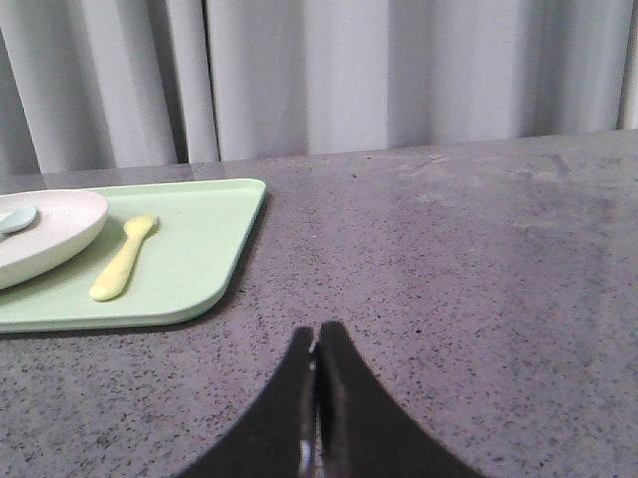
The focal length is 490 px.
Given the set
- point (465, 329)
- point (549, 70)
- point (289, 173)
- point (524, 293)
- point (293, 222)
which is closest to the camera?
point (465, 329)

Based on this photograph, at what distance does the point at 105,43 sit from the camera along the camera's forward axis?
0.629 meters

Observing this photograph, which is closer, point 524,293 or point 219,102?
point 524,293

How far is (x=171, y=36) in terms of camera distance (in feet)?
2.055

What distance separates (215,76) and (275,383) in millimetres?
606

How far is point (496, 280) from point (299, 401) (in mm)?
271

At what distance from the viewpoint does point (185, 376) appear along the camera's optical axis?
0.260 metres

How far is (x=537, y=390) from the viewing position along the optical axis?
230 millimetres

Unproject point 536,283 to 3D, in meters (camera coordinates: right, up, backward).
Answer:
(0.141, -0.036, -0.316)

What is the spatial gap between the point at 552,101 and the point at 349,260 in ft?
1.453

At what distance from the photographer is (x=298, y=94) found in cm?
65.0

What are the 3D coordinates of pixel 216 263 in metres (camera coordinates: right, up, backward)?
(-0.076, -0.028, -0.376)

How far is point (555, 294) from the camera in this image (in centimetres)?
30.2

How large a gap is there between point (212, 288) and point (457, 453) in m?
0.190

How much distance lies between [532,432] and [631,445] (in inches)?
1.46

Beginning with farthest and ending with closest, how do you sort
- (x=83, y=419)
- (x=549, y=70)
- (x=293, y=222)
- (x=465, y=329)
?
1. (x=549, y=70)
2. (x=293, y=222)
3. (x=465, y=329)
4. (x=83, y=419)

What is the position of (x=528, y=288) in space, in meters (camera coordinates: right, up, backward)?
(0.134, -0.038, -0.310)

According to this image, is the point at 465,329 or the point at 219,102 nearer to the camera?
the point at 465,329

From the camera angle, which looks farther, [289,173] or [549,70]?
[549,70]

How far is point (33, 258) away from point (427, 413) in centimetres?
28.6

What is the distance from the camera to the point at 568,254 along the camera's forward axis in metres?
0.347

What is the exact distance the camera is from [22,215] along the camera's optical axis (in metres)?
0.478

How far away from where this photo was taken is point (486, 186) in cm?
48.8
